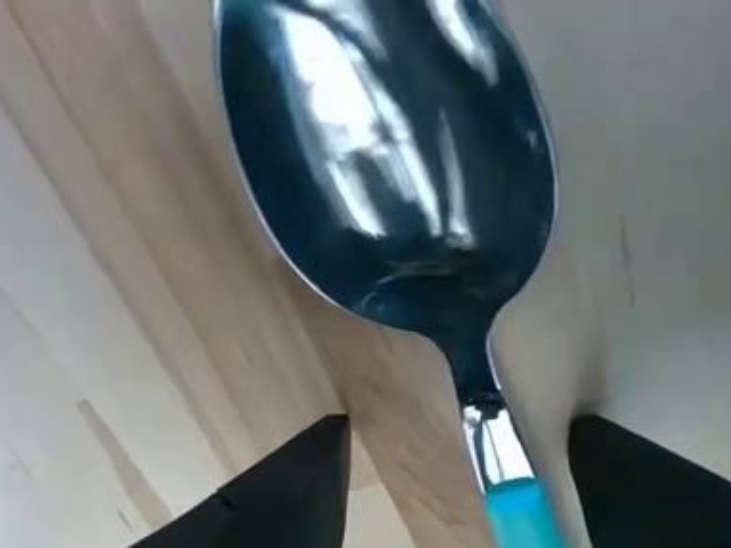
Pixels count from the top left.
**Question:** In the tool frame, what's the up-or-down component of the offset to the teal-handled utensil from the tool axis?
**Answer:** It's 3.9 centimetres up.

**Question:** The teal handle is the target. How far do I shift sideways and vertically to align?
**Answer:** Jog 0.5 centimetres right and 0.0 centimetres down.

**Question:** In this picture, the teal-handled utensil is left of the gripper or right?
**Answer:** Left, judging by the image.

